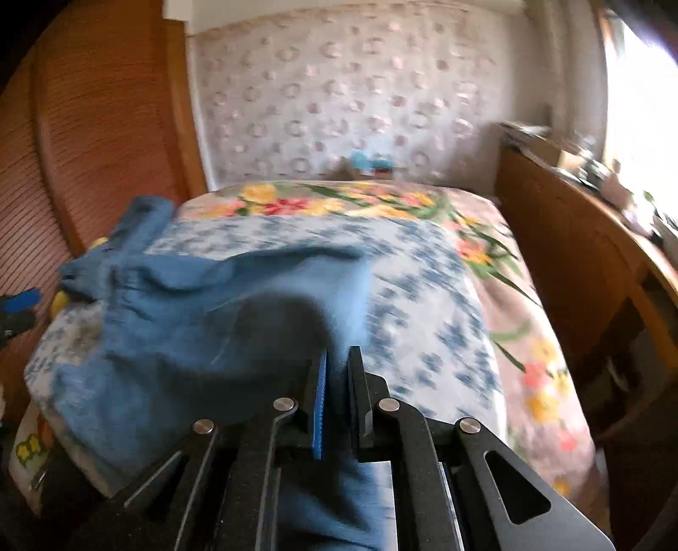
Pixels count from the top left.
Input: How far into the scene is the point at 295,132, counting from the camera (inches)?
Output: About 70.0 inches.
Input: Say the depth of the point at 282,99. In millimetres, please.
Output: About 1591 millimetres.
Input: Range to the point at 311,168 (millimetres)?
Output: About 1973 millimetres.
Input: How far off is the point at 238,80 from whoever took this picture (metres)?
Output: About 1.479 metres.
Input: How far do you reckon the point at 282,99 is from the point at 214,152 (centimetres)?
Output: About 80.6 centimetres.
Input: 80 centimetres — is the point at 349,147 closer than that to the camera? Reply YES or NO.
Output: NO.
